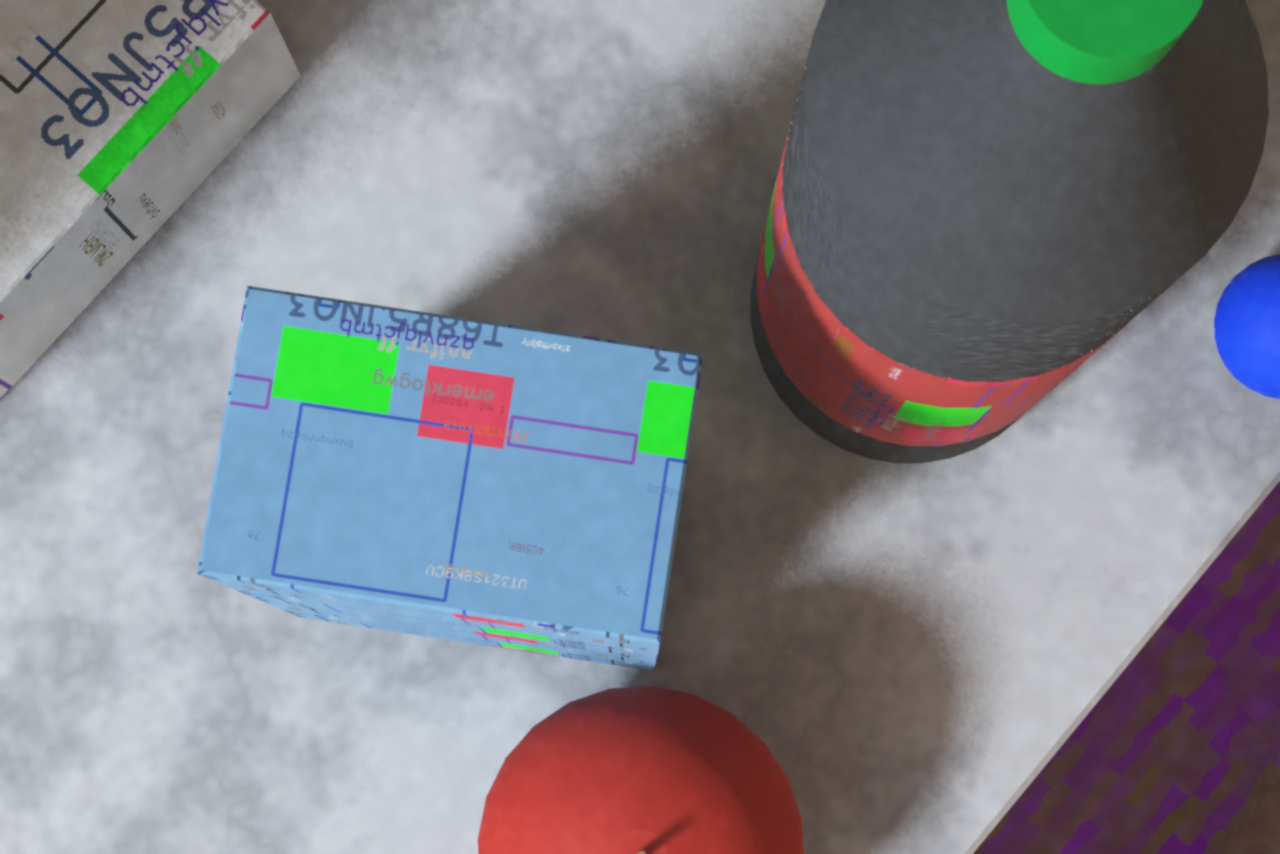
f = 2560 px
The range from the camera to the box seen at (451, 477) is 0.541 metres.
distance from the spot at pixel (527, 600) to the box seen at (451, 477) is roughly 0.031 metres
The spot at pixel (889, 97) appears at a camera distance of 0.462 metres.
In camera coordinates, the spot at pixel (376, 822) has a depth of 0.698 metres.
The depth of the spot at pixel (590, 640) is 0.571 metres.
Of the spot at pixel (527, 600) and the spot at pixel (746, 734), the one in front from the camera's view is the spot at pixel (527, 600).
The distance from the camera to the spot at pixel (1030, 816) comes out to 1.535 metres.
